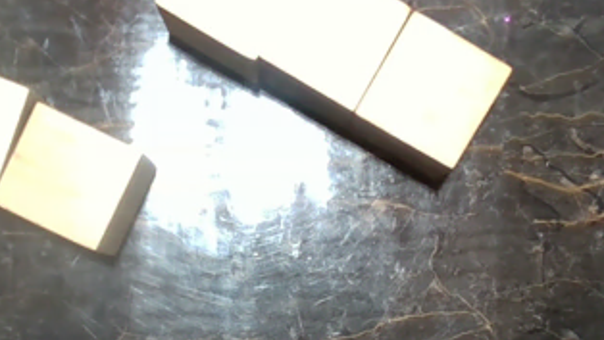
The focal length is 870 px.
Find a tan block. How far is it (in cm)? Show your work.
Position in the image: (77, 179)
Edges: (13, 151), (138, 211)
Span in pixels = sqrt((138 - 13)^2 + (211 - 151)^2) = 139 px
Actual span: about 6.3 cm
Distance from the camera = focal length * actual span / span in pixels = 870 * 6.3 / 139 = 39.4 cm
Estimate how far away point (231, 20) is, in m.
0.38
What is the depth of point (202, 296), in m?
0.43
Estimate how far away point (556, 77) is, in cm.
42.2
